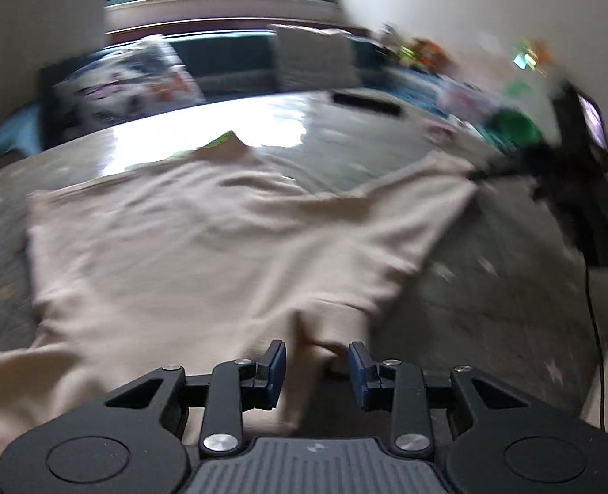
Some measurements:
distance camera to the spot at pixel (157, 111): 1.272 metres.
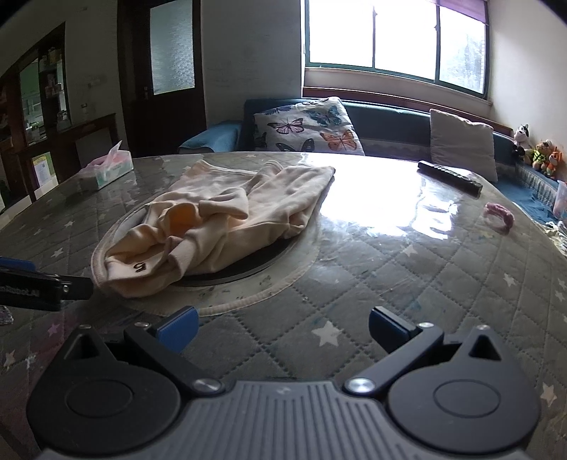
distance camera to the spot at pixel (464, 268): 0.256 metres.
